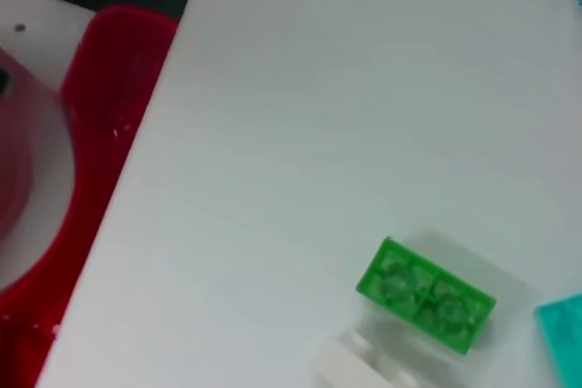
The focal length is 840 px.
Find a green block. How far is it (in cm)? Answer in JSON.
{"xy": [427, 295], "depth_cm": 20.8}
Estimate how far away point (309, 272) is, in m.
0.22
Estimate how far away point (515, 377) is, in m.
0.21
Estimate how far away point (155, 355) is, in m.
0.22
